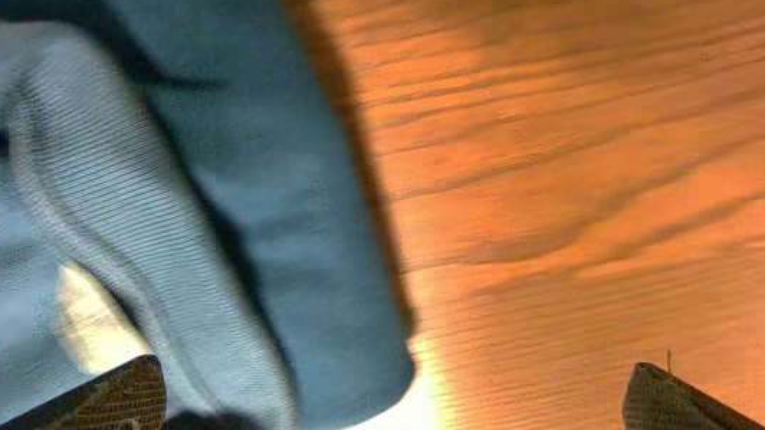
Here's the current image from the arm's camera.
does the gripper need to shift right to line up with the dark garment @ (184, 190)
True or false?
false

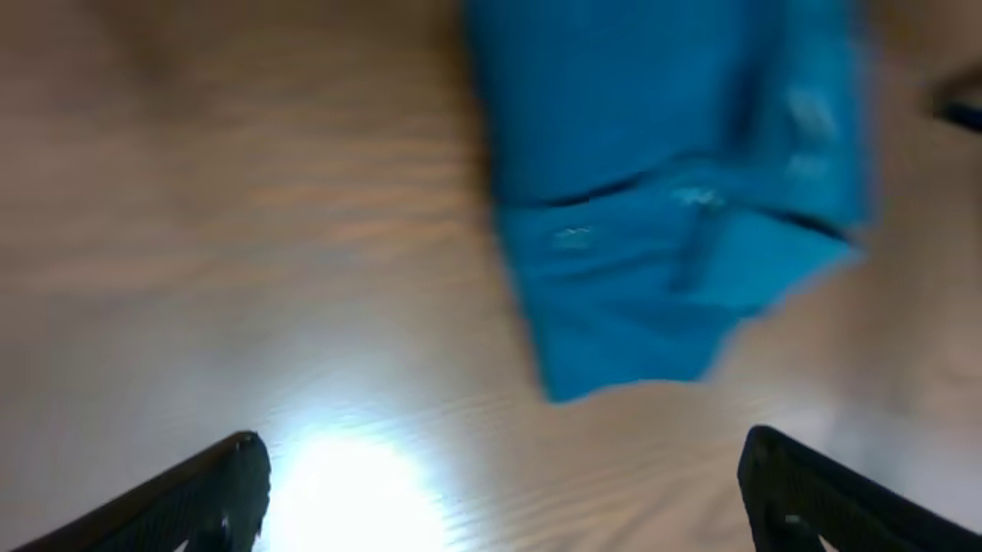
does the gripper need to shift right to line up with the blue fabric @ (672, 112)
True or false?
true

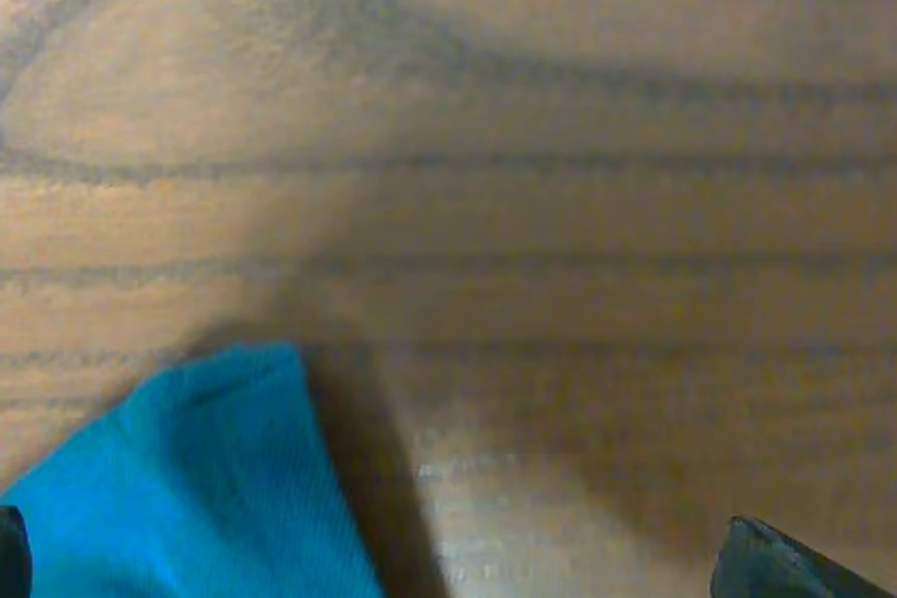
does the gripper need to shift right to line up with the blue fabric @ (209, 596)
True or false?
false

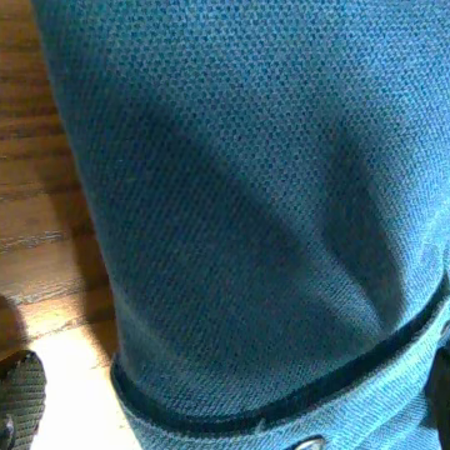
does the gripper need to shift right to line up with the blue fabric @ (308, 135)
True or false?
true

